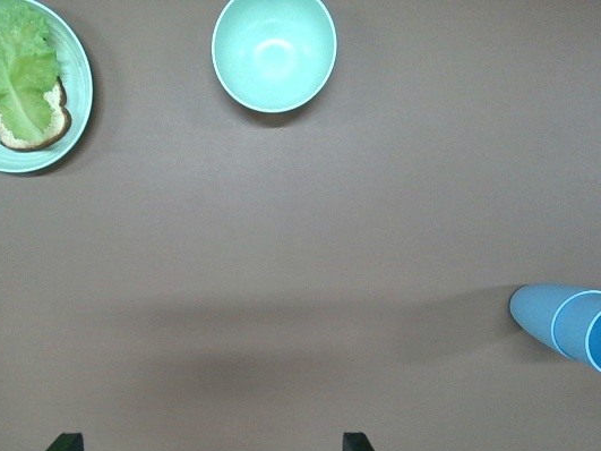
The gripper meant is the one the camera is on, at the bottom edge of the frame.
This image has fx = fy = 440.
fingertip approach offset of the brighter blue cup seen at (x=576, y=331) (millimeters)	277
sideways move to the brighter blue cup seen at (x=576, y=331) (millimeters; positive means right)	349
